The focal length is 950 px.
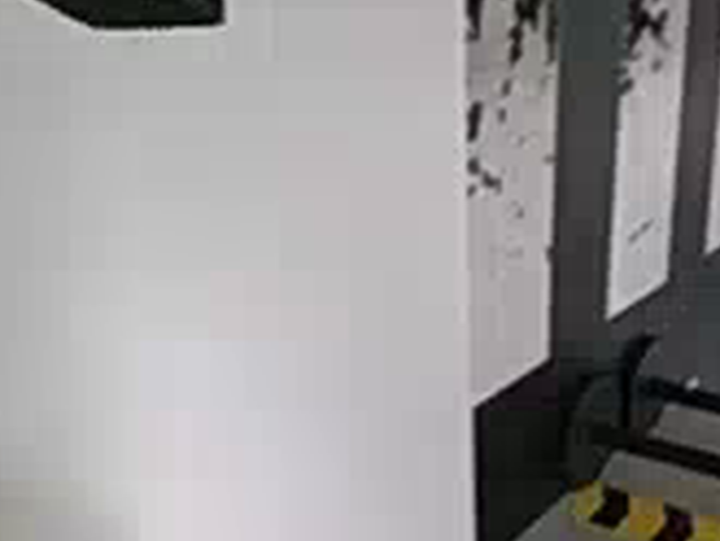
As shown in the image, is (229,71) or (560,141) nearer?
(229,71)

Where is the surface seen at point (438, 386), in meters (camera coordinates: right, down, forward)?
(0.049, 0.070, 0.579)

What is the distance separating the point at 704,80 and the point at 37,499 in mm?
2741

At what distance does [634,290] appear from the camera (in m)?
2.662

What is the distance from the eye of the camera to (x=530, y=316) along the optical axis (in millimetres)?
2217

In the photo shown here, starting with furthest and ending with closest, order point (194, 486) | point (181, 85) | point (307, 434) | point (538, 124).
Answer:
point (538, 124), point (307, 434), point (194, 486), point (181, 85)

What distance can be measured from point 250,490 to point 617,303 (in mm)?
2251

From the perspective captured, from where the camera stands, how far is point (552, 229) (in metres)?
2.212

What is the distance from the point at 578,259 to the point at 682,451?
1.875 feet

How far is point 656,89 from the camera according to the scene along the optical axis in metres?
2.527

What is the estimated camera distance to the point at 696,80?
2.713 metres

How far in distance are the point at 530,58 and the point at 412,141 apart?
1.573 meters

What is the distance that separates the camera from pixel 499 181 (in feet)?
6.539

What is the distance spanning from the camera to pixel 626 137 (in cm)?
242.0

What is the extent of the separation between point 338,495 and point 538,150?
1.669m

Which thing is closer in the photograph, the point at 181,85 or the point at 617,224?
the point at 181,85

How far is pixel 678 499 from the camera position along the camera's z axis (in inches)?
99.76

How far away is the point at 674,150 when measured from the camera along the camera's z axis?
8.848ft

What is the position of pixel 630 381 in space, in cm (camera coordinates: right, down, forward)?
(80.5, 33.2, 272.7)

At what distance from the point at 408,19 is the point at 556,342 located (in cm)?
192.0

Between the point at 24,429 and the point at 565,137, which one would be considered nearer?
the point at 24,429

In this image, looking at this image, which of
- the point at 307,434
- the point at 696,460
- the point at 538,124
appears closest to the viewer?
the point at 307,434

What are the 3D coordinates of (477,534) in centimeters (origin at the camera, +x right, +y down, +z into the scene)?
(28.0, 62.3, 221.1)
